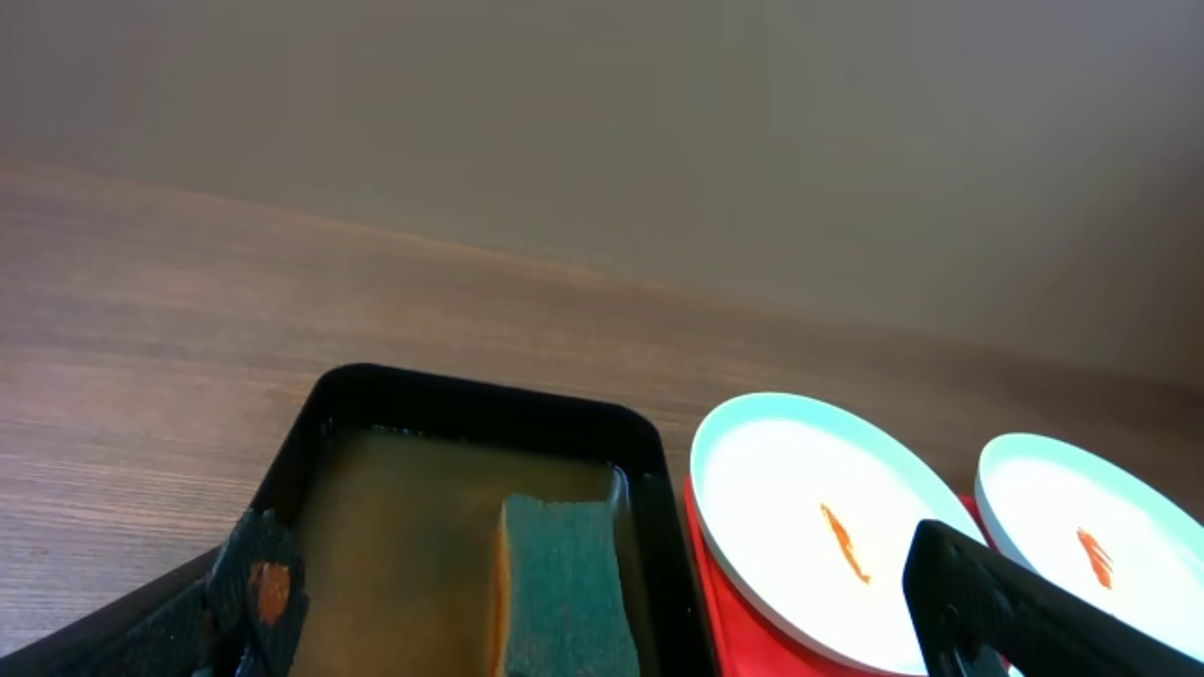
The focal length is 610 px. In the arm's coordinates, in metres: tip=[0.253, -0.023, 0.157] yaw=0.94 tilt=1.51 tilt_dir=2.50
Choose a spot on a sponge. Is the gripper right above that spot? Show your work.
Sponge: at (561, 632)
Going straight down, the gripper lands: below the picture
Gap right in the picture ≈ 0.021 m
Gap up in the picture ≈ 0.085 m
Picture right, in the arm's axes = (cos(yaw), sin(yaw)) = (cos(0.94), sin(0.94)) = (0.590, 0.808)
Picture up, in the arm's axes = (-sin(yaw), cos(yaw)) = (-0.808, 0.590)
Move = gap right × picture right + gap up × picture up = 0.021 × (0.590, 0.808) + 0.085 × (-0.808, 0.590) = (-0.056, 0.067) m
New position = tip + move = (0.253, -0.023) + (-0.056, 0.067) = (0.197, 0.044) m
Length of the move = √((-0.056)² + 0.067²) = 0.087 m
Lined up (within 0.02 m)? 0.087 ≥ 0.02, so no
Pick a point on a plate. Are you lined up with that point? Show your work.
Plate: at (813, 482)
Going straight down, the gripper lands: below the picture
Gap right in the picture ≈ 0.176 m
Gap up in the picture ≈ 0.224 m
Picture right, in the arm's axes = (cos(yaw), sin(yaw)) = (cos(0.94), sin(0.94)) = (0.590, 0.808)
Picture up, in the arm's axes = (-sin(yaw), cos(yaw)) = (-0.808, 0.590)
Move = gap right × picture right + gap up × picture up = 0.176 × (0.590, 0.808) + 0.224 × (-0.808, 0.590) = (-0.077, 0.274) m
New position = tip + move = (0.253, -0.023) + (-0.077, 0.274) = (0.176, 0.251) m
Length of the move = √((-0.077)² + 0.274²) = 0.285 m
Lined up (within 0.02 m)? 0.285 ≥ 0.02, so no
